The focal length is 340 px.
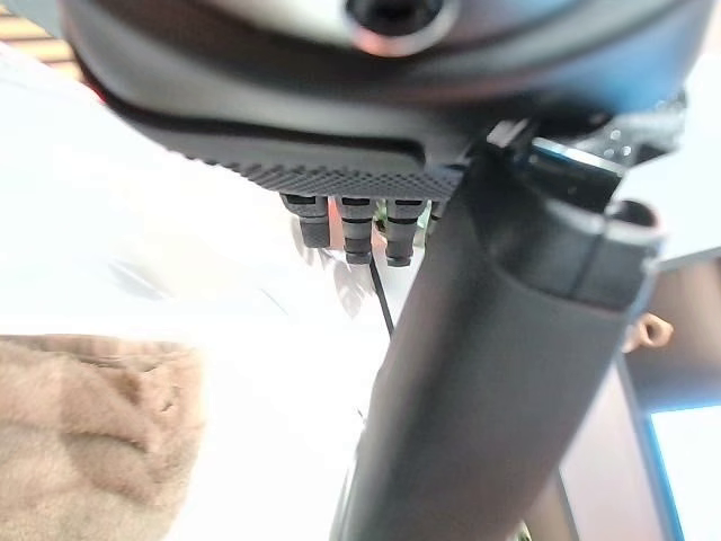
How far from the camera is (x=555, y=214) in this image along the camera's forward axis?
0.046 metres

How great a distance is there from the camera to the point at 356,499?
0.075 m

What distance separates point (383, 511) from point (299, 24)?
8.1cm

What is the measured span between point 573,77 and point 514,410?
0.047m

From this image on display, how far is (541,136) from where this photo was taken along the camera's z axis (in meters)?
0.051

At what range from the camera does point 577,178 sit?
48 mm

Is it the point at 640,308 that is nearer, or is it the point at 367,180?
the point at 640,308

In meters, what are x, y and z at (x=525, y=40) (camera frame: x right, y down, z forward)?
(0.017, -0.029, 0.041)

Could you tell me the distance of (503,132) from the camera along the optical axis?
5.2 centimetres

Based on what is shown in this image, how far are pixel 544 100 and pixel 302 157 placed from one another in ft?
0.128

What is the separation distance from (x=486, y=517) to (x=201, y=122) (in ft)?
0.268

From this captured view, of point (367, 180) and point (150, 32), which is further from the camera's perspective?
point (367, 180)

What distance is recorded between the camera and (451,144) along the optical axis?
2.20 inches

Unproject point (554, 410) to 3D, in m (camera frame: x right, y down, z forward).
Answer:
(0.027, 0.019, 0.052)

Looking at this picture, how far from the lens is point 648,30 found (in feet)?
0.132

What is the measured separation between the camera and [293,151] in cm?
6.0
